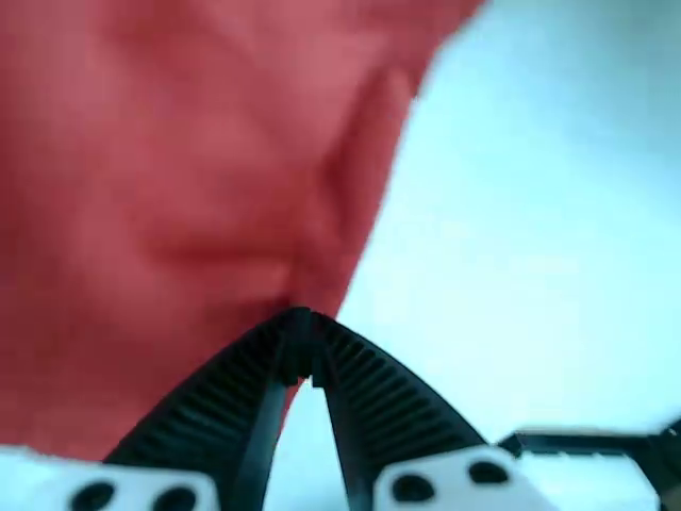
Is the spot at (532, 417) more in the foreground than the spot at (383, 320)? (Y/N)
=> N
The spot at (143, 139) and the spot at (78, 416): which is further from the camera?
=> the spot at (78, 416)
Camera-to-spot at (44, 45) range?
=> 102 millimeters
If I'm looking through this camera, how far away is the spot at (475, 224)?
=> 134 millimeters
Work out how far the spot at (646, 100) is from the spot at (532, 417).
=> 114 millimeters
What depth does the camera see the spot at (646, 100) at?
=> 119 millimeters
